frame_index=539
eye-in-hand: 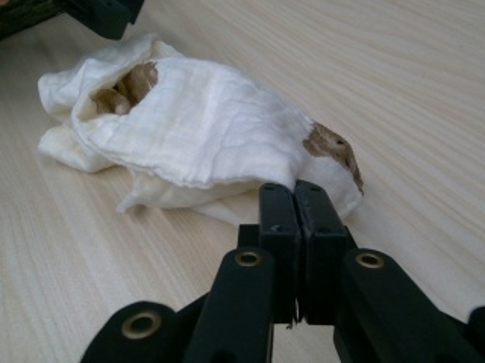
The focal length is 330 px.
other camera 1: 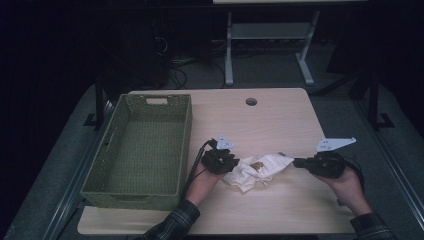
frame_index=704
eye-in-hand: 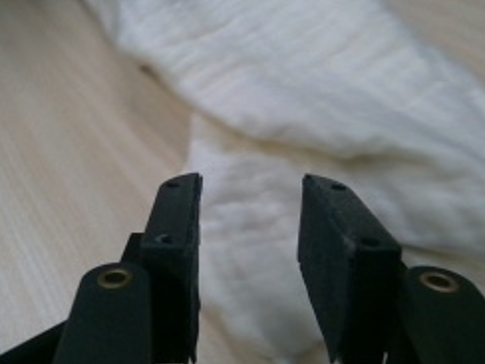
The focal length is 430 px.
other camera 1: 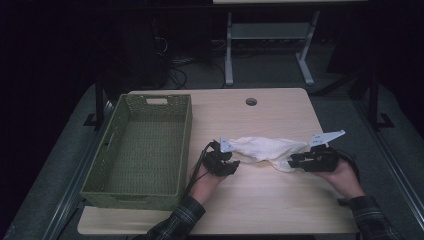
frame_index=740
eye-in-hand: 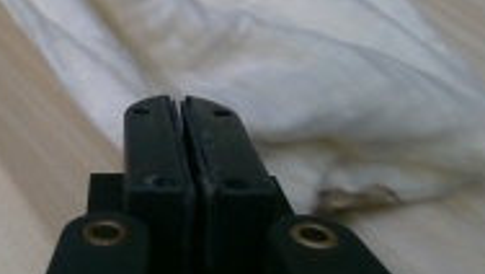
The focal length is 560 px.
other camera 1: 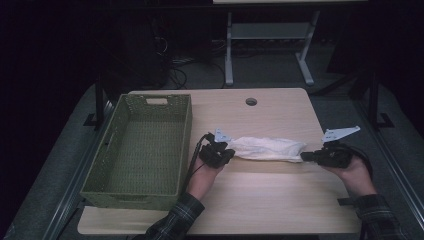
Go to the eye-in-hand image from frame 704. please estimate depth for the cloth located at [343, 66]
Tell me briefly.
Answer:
Approximately 191 mm.
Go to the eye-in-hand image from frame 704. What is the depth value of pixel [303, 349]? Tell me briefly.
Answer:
About 138 mm.
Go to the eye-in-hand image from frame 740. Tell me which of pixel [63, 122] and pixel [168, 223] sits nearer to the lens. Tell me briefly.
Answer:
Closer: pixel [168, 223]
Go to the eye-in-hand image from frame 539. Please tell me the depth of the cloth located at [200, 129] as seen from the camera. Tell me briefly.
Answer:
146 mm.
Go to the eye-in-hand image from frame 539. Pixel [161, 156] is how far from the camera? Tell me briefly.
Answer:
Close to 147 mm.
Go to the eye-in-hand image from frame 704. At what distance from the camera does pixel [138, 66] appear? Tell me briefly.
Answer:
Roughly 200 mm from the viewpoint.
